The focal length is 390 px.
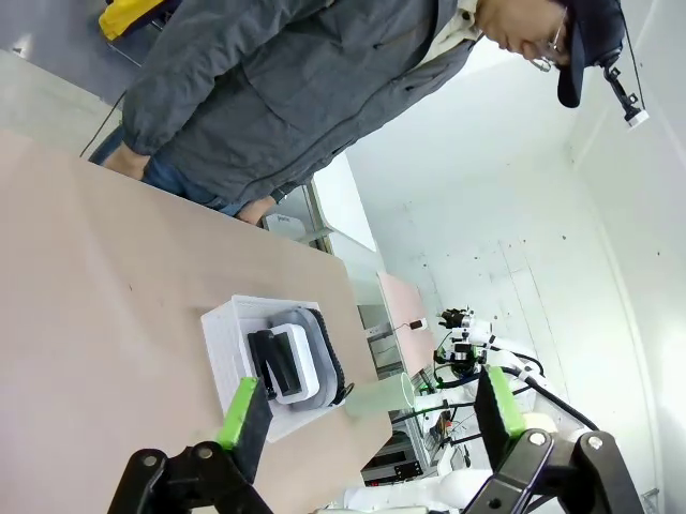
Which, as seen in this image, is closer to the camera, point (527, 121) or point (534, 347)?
point (527, 121)

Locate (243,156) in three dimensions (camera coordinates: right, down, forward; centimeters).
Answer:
(-18.6, -20.8, 62.9)

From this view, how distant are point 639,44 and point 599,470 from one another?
3.081 meters

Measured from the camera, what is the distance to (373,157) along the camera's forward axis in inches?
126.31

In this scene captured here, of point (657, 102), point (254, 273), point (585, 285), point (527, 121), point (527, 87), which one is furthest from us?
point (585, 285)

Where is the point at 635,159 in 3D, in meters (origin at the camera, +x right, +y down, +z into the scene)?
(2.269, -0.947, 2.415)

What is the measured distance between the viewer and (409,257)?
4.381 m

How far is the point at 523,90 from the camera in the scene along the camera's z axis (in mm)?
2498

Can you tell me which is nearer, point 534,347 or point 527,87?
point 527,87

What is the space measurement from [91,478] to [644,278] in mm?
3863

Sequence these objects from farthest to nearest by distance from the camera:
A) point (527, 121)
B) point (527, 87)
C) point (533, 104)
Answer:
point (527, 121)
point (533, 104)
point (527, 87)

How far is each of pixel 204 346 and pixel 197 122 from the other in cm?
36.2

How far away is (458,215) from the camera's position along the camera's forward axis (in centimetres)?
418.6

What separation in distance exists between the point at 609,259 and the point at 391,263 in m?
2.447

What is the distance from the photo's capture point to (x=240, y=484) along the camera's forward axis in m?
0.080

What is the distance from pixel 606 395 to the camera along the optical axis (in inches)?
127.68

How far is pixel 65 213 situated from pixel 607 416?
4372 millimetres

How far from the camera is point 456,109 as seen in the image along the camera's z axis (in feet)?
8.768

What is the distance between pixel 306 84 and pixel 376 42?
0.411 ft

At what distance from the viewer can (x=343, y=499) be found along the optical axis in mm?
965

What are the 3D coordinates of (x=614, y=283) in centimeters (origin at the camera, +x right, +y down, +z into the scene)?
(270.3, 6.1, 334.7)

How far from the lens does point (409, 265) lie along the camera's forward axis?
4369 mm
